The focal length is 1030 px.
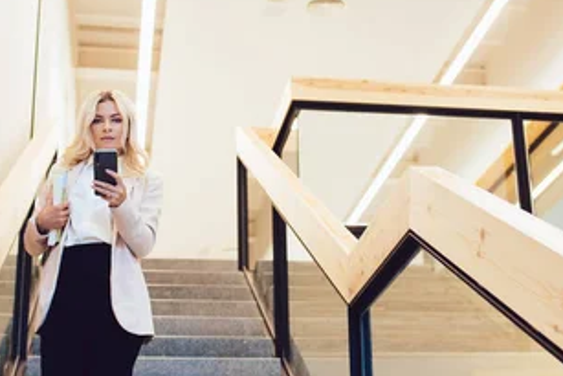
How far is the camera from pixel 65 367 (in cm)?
287

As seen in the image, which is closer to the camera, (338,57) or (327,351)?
(327,351)

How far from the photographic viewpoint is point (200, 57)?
9.23 metres

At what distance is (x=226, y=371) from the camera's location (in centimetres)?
451

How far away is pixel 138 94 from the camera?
1022cm

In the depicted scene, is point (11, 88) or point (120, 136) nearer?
point (120, 136)

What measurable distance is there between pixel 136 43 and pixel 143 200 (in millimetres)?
8490

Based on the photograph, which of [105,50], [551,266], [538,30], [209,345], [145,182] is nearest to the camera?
[551,266]

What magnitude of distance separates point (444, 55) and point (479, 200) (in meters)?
7.12

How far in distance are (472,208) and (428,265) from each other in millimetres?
539

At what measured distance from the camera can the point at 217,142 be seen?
1153 cm

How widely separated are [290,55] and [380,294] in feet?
21.3

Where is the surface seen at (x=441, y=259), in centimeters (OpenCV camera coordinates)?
(36, 16, 231)

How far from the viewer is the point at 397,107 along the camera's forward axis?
5.53 metres

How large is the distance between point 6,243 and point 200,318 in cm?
207

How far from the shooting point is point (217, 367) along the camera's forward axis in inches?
178

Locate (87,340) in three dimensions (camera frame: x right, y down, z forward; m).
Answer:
(-0.54, 0.42, 2.90)

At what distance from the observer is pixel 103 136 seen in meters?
3.08

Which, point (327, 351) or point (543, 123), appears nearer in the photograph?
point (327, 351)

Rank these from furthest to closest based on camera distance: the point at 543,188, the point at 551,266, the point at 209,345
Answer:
1. the point at 543,188
2. the point at 209,345
3. the point at 551,266

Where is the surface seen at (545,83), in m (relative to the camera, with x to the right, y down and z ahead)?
(2.31, -0.92, 8.93)

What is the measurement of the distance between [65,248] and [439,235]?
46.5 inches

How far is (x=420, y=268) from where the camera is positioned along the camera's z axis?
8.78 ft
